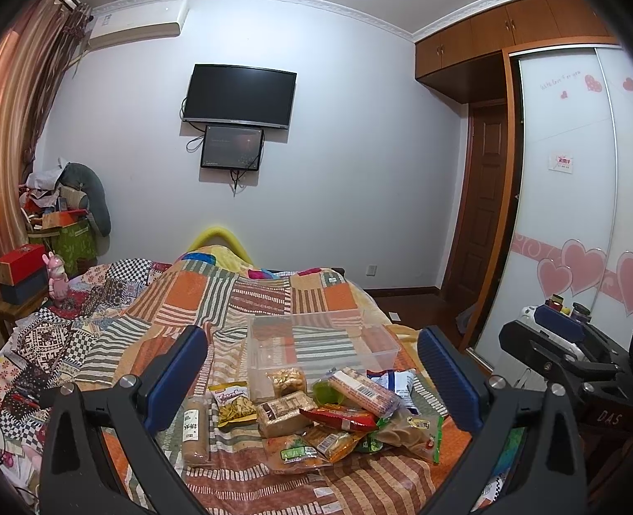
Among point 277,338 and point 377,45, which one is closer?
point 277,338

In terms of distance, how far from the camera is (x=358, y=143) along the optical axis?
1797 mm

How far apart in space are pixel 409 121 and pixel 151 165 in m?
2.064

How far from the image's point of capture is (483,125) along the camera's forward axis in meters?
1.785

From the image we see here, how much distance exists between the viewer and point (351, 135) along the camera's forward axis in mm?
1760

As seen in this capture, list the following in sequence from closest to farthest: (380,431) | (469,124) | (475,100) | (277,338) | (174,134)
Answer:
1. (380,431)
2. (277,338)
3. (174,134)
4. (475,100)
5. (469,124)

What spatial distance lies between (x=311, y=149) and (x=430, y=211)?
49.82 inches

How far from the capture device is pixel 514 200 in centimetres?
107.6

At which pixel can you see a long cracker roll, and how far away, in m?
[364,393], 0.305 m

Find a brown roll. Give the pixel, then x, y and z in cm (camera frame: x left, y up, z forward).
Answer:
(196, 430), at (16.3, -23.8, 26.0)

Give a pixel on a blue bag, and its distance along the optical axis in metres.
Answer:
(395,382), 0.347 metres

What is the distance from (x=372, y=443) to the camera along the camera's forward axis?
0.850 ft

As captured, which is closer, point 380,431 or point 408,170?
point 380,431

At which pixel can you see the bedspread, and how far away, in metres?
(247, 301), 0.771 metres

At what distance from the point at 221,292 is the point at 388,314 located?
1.504 metres

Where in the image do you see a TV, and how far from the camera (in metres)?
(239, 95), 1.372 metres

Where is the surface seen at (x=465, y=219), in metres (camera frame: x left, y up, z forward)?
(-1.427, 0.362, 2.112)

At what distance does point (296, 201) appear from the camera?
1802 mm

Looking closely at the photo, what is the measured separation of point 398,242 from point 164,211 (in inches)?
75.56

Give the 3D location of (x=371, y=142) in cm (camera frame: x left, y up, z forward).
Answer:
(-43.8, 90.5, 182.6)

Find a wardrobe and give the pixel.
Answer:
(561,194)

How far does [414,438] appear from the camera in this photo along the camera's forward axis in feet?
0.798

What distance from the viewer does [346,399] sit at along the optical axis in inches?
12.78
